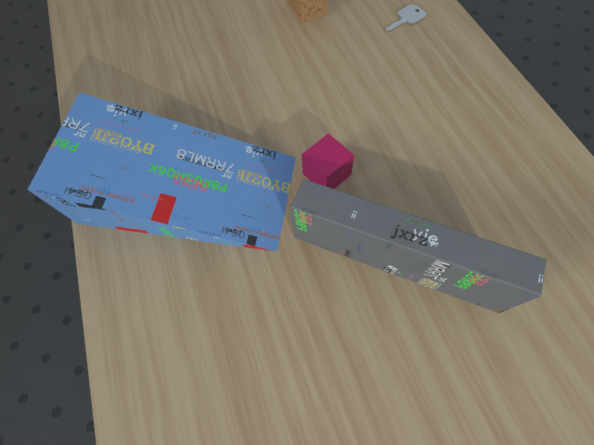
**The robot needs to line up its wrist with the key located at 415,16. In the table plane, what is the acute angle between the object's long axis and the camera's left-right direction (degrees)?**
37°.

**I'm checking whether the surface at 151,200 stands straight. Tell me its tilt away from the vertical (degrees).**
71°.

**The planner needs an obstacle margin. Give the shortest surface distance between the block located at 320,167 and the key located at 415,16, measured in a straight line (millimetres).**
144 mm.

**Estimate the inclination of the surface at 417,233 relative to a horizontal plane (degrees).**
0°.

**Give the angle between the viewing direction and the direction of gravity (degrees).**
25°.

